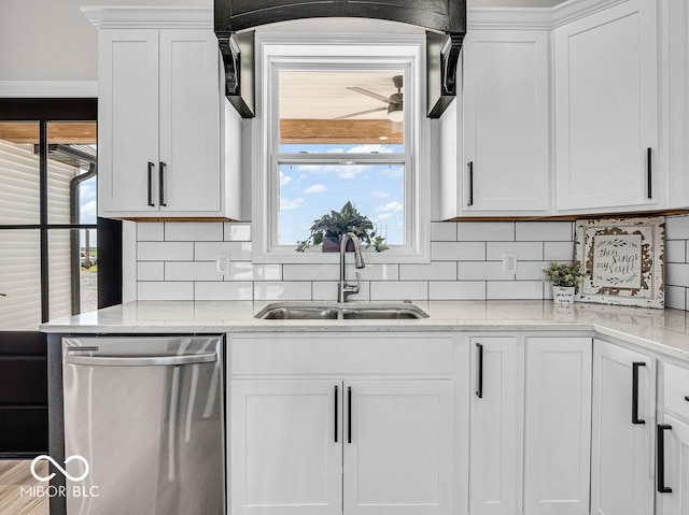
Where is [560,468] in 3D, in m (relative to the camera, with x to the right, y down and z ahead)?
(0.80, 0.78, 1.53)

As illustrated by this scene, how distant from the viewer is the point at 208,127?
1.82 metres

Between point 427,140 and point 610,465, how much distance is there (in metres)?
1.58

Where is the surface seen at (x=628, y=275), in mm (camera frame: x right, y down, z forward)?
(1339, 86, 1962)

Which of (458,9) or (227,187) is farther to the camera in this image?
(227,187)

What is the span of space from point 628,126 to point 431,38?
931 millimetres

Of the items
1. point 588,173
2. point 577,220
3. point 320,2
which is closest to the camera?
point 320,2

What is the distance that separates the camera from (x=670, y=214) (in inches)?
71.7

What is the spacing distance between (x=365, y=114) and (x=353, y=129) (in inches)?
4.2

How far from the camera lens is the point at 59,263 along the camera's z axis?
2.21 metres

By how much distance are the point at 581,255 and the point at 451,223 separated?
67cm

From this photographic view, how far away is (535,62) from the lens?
1826mm

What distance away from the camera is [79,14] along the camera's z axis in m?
2.18

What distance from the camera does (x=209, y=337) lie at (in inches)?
59.7

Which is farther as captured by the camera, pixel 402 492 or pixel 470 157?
pixel 470 157

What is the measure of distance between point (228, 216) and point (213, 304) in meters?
0.45

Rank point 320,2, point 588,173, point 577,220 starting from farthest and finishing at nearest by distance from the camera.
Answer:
point 577,220 → point 588,173 → point 320,2

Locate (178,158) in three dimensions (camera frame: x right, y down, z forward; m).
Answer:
(-0.73, -0.44, 1.83)

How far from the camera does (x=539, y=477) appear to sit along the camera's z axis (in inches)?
60.5

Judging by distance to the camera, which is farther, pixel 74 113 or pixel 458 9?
pixel 74 113

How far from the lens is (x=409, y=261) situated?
85.2 inches

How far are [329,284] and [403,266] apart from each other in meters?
0.39

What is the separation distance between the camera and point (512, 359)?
154 cm
